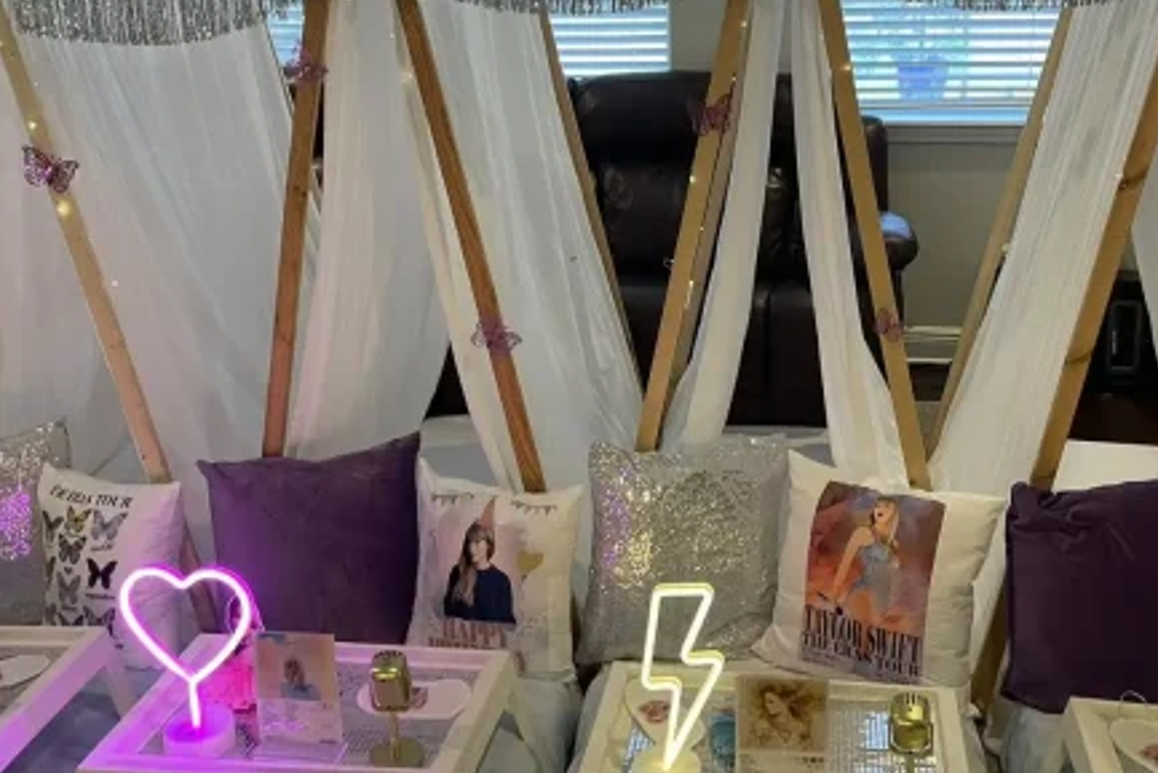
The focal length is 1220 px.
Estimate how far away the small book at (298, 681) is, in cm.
170.4
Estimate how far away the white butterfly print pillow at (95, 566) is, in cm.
218.9
